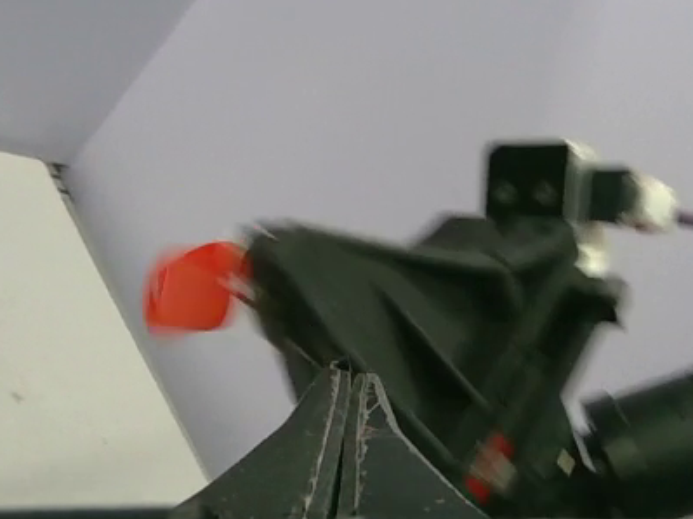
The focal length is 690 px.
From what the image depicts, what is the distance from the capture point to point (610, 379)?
608 mm

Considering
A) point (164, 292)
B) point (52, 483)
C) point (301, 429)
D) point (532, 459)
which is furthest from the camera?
point (52, 483)

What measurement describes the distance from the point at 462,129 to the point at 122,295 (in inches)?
19.78

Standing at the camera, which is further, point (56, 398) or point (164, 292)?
point (56, 398)

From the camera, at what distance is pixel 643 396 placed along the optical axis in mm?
269

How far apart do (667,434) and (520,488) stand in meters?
0.07

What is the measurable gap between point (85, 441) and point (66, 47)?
1.638 feet

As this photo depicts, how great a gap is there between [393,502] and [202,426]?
31.74 inches

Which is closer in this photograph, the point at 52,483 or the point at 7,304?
the point at 52,483

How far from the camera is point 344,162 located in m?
0.79

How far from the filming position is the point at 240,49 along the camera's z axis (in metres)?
0.89

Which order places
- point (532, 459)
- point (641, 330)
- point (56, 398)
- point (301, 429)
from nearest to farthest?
1. point (301, 429)
2. point (532, 459)
3. point (641, 330)
4. point (56, 398)

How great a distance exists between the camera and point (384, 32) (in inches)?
30.86

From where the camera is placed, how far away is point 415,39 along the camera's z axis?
761mm

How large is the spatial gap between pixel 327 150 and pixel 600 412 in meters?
0.58

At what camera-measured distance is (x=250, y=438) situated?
80.9 cm

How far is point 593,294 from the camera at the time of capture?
0.756ft

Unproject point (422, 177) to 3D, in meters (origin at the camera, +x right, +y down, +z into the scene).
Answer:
(0.082, -0.086, 0.737)

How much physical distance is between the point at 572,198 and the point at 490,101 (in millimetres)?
461

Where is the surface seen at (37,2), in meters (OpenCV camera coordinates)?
(-0.359, -0.298, 0.826)

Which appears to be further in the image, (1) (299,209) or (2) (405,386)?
(1) (299,209)

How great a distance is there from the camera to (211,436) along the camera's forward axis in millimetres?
838

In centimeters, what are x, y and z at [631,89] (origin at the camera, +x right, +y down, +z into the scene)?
(26.4, -15.7, 63.0)
